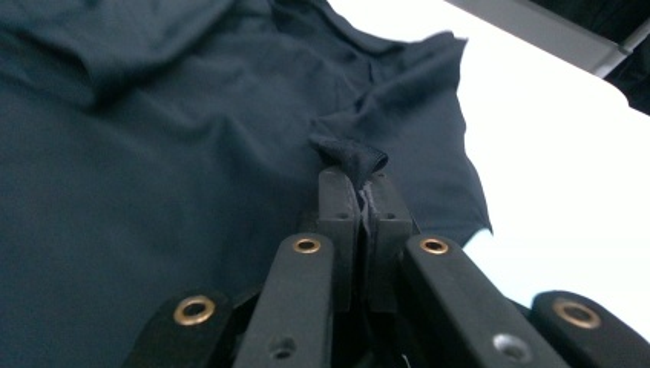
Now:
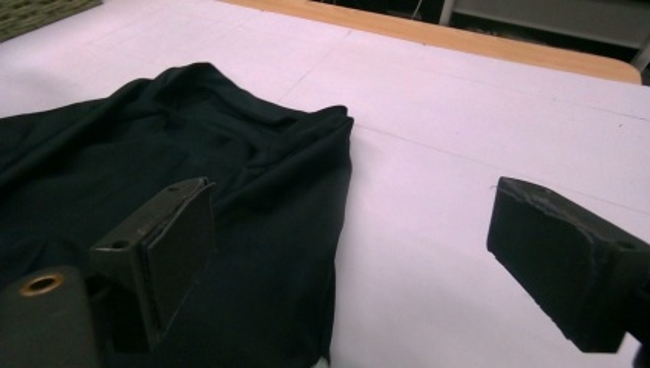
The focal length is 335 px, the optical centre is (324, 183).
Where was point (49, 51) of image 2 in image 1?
out of view
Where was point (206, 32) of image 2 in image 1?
out of view
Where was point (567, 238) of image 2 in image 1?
on the gripper
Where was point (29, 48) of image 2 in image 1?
out of view
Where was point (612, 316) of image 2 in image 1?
on the gripper
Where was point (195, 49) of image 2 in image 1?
out of view
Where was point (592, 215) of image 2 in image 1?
on the gripper
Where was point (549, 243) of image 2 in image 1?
on the gripper
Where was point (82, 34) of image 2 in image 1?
out of view
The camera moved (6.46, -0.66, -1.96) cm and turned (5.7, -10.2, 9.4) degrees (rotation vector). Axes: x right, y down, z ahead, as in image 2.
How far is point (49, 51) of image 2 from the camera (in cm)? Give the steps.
In image 1: out of view, so can't triangulate
Depth ≈ 33.8 cm
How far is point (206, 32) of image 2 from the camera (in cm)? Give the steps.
In image 1: out of view, so can't triangulate
Depth ≈ 36.2 cm
